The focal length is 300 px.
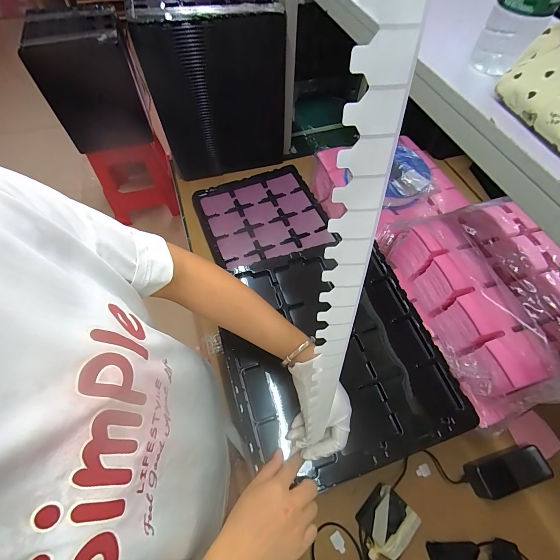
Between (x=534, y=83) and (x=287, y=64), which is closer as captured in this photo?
(x=534, y=83)

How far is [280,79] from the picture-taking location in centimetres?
75.3

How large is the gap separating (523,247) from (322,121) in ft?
2.394

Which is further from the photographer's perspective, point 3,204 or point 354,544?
point 354,544

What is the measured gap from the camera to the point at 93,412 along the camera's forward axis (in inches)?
8.40

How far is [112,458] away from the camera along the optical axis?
8.76 inches

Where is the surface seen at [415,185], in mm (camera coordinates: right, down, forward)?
(326, -227, 712)

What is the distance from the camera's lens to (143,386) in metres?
0.265

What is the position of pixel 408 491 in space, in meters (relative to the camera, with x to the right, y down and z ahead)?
(0.233, 0.385, 0.538)

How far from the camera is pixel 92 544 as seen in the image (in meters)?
0.190

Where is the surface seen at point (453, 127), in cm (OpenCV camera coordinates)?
(22.8, -20.2, 39.0)

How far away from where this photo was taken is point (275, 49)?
2.302ft

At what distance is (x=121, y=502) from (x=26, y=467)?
7.8 cm

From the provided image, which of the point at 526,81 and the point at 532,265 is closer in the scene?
the point at 526,81

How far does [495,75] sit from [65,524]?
0.616 metres

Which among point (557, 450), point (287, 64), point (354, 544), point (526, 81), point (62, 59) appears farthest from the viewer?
point (62, 59)

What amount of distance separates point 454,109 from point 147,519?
54.8cm

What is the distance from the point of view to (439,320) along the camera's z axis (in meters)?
0.552

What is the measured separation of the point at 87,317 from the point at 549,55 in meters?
0.516

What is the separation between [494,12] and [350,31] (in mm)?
274

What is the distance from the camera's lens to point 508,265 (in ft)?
1.702

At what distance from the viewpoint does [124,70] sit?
1.145 m

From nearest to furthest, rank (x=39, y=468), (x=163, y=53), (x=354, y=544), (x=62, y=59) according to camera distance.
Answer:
(x=39, y=468) < (x=354, y=544) < (x=163, y=53) < (x=62, y=59)
